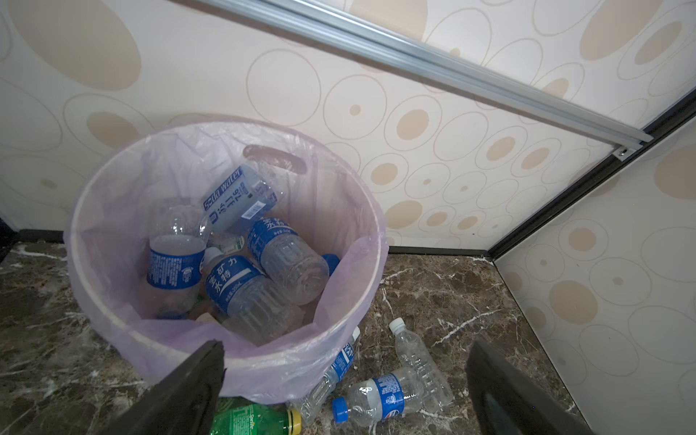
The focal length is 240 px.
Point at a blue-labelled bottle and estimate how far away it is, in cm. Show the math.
Pixel: (295, 268)
Edge pixels: (269, 277), (304, 242)
Apparent size = sqrt((304 - 269)**2 + (277 - 242)**2) = 49 px
True size ~ 6.0 cm
Distance = focal length * true size / apparent size = 240 * 6.0 / 49 = 29.4 cm
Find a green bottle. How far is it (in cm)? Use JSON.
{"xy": [255, 419], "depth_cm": 32.6}
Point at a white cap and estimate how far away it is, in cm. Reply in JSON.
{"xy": [397, 325], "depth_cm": 51.2}
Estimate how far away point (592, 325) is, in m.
0.606
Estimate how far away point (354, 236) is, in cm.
31.6
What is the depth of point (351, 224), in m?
0.329
